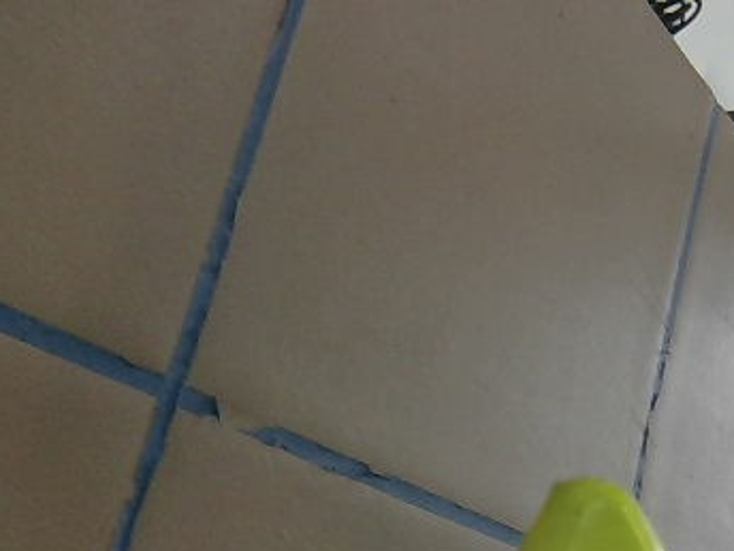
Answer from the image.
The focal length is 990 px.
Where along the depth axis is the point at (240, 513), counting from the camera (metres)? The camera is 0.454 m from the point at (240, 513).
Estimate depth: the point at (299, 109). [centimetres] The camera is 48.8 cm from the point at (299, 109).
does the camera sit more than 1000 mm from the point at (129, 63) No
